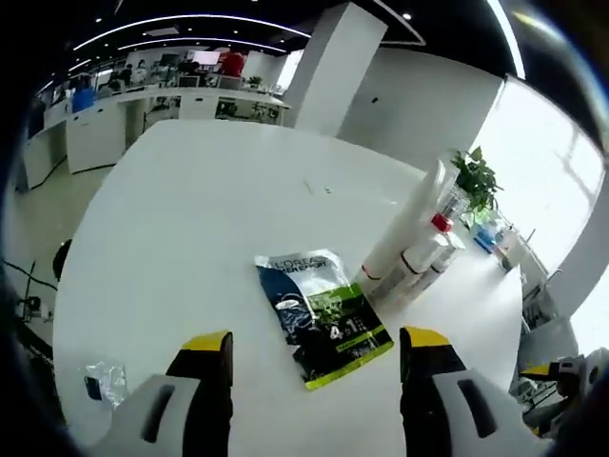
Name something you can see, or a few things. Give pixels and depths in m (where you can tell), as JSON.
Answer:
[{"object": "tall white tube", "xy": [404, 228], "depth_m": 0.182}, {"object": "round white table", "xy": [190, 228], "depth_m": 0.218}, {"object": "small clear wrapper", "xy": [103, 381]}, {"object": "red cap", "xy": [442, 223], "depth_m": 0.188}, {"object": "flat sachet", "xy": [324, 316], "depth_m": 0.197}]

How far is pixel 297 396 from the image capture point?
130mm

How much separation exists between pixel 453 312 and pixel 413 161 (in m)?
2.496

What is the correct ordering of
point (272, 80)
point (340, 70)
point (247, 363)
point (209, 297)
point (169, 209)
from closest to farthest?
point (247, 363), point (209, 297), point (169, 209), point (340, 70), point (272, 80)

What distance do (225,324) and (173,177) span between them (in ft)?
0.906

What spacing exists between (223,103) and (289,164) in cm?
357.6

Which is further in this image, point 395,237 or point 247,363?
point 395,237

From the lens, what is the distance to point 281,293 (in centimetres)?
20.2

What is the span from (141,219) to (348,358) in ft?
0.984

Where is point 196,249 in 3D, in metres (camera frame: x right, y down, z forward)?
(-0.133, 0.010, 0.200)

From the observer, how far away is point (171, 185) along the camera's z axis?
0.262m

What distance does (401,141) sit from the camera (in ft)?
7.566

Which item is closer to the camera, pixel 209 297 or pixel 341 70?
pixel 209 297

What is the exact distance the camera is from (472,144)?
5.127 ft

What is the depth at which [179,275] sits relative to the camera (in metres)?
0.170

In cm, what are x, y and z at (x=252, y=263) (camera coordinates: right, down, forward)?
(-6.9, 2.5, 21.9)

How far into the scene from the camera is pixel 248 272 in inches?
8.16

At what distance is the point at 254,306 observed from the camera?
0.182 meters
